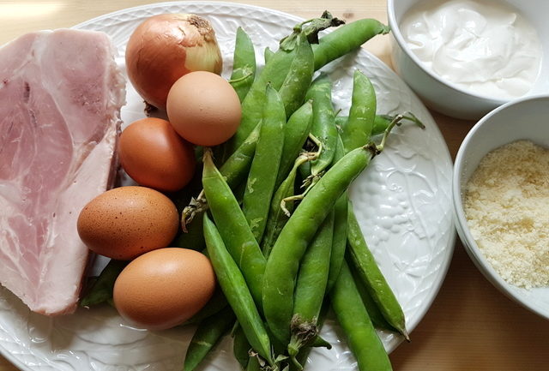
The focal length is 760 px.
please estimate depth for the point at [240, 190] 45.1 cm
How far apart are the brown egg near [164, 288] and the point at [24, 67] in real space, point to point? 17.8 cm
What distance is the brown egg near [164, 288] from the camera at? 39.9 cm
